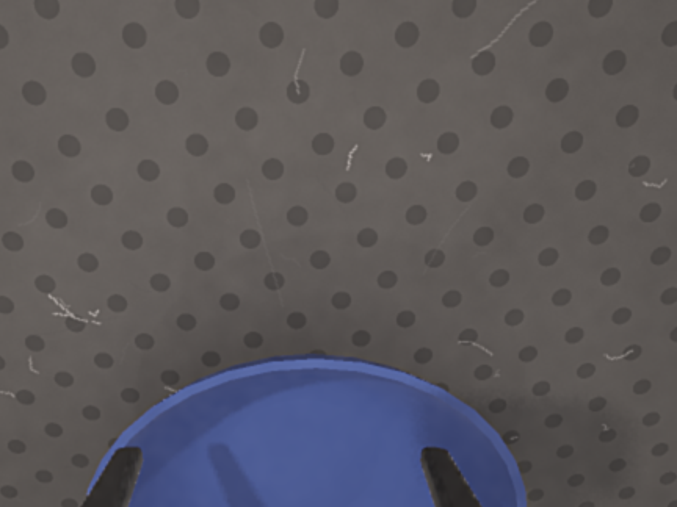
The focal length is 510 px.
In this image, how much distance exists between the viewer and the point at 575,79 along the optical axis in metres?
0.162

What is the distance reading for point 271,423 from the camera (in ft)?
0.634

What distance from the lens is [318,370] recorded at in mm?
176

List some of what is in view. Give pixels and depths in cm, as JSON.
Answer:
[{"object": "bowl", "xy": [301, 498], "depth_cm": 20.9}]

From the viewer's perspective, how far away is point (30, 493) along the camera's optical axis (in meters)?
0.198

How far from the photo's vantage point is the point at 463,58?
0.155 meters

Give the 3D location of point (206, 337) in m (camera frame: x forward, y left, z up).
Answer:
(0.180, 0.049, -0.031)

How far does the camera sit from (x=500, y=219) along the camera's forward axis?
0.580 ft

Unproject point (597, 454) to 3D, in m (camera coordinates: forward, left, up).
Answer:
(0.223, -0.105, -0.083)

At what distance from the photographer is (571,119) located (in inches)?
6.57

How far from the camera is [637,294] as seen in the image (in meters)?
0.195
